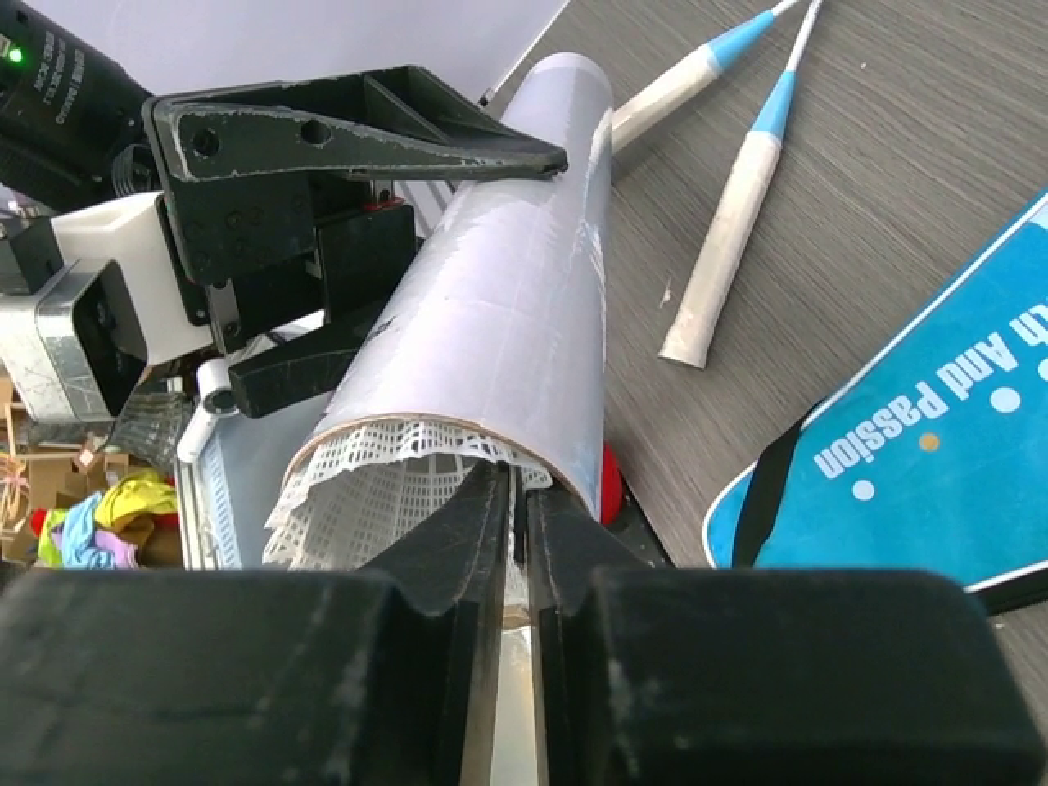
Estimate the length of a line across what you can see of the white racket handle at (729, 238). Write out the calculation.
Real size ≈ 16.0 cm
Edge pixels: (680, 363), (770, 134)
Size in the image = √((770 − 680)² + (363 − 134)²) = 246 px
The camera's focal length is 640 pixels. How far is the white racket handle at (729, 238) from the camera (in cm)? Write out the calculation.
Distance from the camera = focal length × real size ÷ size in the image = 640 × 16.0 ÷ 246 = 41.6 cm
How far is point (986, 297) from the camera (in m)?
0.317
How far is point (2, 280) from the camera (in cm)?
17.7
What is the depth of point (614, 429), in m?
0.462
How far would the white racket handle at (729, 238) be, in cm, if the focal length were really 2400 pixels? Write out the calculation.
Distance from the camera = focal length × real size ÷ size in the image = 2400 × 16.0 ÷ 246 = 156.1 cm
